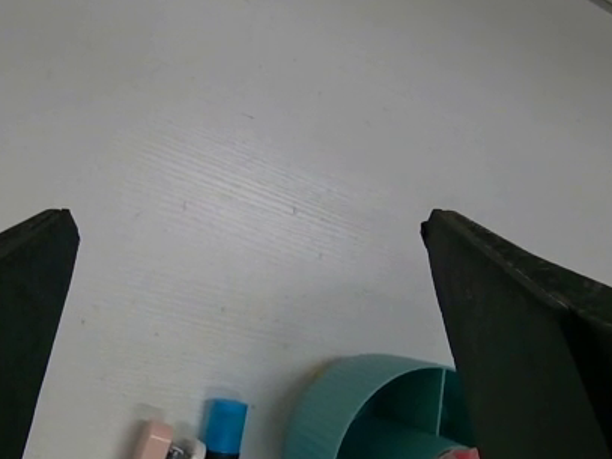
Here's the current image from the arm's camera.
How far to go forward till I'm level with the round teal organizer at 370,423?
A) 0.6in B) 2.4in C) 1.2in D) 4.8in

C)

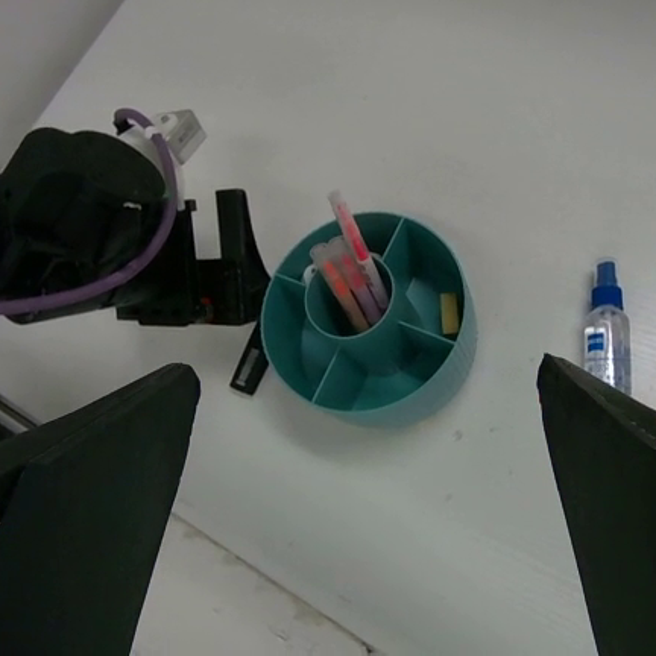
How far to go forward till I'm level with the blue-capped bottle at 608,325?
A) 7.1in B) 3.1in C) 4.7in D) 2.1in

A)

